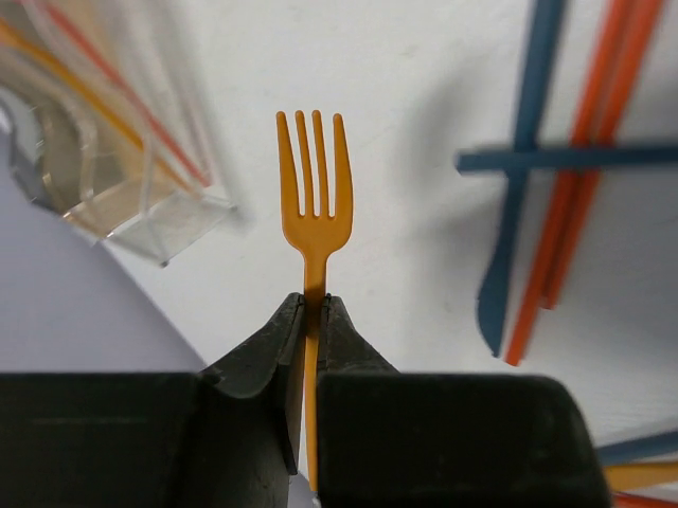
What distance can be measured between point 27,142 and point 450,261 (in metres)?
0.372

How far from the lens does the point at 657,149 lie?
118mm

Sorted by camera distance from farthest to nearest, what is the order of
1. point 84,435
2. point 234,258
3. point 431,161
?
1. point 234,258
2. point 431,161
3. point 84,435

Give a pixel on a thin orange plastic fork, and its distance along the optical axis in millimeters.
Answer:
[316,235], 136 millimeters

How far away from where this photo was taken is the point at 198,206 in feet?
0.990

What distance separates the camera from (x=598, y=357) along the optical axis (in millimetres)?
172

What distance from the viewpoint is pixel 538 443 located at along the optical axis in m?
0.031

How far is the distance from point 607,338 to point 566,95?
9.8cm

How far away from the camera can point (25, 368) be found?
51.0 centimetres

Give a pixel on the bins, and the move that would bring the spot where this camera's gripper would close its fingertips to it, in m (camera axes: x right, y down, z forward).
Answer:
[127,201], offset (-0.142, -0.058, 0.151)

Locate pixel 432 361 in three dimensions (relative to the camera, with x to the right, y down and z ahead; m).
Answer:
(0.060, 0.061, 0.247)

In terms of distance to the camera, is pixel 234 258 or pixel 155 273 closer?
pixel 234 258

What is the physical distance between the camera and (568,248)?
0.152 meters

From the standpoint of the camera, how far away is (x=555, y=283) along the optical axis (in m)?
0.163

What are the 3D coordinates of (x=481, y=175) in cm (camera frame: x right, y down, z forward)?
(5.8, -3.2, 15.9)

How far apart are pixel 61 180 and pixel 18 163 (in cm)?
8.7

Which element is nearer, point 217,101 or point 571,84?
point 571,84

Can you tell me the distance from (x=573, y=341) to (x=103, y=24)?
318 millimetres

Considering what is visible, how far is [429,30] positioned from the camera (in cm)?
14.0
